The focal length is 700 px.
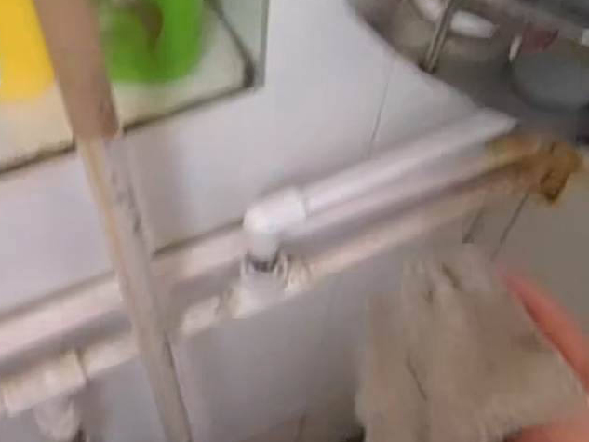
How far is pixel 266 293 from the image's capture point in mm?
593

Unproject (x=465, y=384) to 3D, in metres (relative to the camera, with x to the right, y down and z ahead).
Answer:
(0.078, 0.077, 0.348)

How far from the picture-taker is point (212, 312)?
0.590m

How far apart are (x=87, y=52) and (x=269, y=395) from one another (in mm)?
689

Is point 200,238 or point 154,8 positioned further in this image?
point 200,238

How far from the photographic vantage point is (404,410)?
38.9cm

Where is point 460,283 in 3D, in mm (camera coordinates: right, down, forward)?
(83, 32, 384)

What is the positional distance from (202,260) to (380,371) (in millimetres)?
208

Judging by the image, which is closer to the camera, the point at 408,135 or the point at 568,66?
the point at 568,66

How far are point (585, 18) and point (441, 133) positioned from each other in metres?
0.255

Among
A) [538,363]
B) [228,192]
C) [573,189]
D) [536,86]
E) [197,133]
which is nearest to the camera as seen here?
[538,363]

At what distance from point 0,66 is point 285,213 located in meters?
0.225

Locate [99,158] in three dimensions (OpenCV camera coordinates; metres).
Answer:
(-0.101, -0.032, 0.352)

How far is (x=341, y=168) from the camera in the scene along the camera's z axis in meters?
0.582

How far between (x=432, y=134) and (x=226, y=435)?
0.521 metres

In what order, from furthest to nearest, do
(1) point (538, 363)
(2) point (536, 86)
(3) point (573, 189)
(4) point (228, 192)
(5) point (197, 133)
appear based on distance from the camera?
(3) point (573, 189), (4) point (228, 192), (5) point (197, 133), (2) point (536, 86), (1) point (538, 363)

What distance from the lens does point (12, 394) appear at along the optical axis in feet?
1.726

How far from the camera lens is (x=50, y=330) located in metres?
0.530

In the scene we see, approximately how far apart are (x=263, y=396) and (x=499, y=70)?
64.0 centimetres

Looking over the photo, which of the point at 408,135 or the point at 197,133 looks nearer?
the point at 197,133

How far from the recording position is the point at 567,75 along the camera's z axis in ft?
1.212

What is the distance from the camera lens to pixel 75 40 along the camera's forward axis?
11.67 inches

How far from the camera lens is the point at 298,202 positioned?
1.712ft
